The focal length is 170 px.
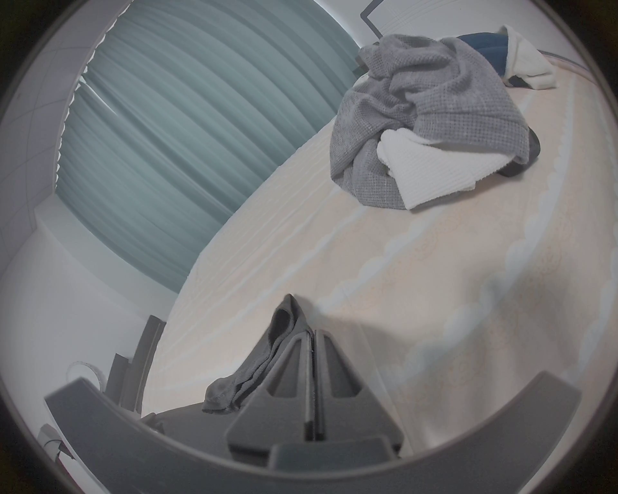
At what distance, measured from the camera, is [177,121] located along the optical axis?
908 mm

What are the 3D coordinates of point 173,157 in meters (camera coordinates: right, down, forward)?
(-1.147, -0.764, 1.067)

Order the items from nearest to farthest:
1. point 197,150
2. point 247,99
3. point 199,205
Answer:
point 247,99 → point 197,150 → point 199,205

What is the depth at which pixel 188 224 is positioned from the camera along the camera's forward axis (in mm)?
1443

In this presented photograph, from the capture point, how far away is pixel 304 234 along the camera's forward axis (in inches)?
9.81

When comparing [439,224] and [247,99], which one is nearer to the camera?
[439,224]

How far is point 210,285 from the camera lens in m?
0.485

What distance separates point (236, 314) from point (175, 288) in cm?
250.5

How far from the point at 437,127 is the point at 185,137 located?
1.630 metres

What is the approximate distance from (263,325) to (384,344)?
0.471 feet

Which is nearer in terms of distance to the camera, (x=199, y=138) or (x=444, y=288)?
(x=444, y=288)

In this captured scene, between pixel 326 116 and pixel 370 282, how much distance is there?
4.608 ft

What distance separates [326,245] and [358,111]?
16.5cm

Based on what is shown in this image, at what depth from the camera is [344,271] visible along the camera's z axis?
0.155m

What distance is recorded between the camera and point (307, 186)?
0.366 m

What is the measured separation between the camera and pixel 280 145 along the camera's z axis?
116.3cm

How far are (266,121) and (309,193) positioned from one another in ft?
3.745

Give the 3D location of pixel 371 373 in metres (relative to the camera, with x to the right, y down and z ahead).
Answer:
(0.040, 0.081, 0.088)

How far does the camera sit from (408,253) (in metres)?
0.119

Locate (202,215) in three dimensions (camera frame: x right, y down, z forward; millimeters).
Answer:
(-1009, -302, 1413)

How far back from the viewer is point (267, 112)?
3.314 ft

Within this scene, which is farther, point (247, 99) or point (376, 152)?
point (247, 99)

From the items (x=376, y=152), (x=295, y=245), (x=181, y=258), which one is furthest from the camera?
(x=181, y=258)
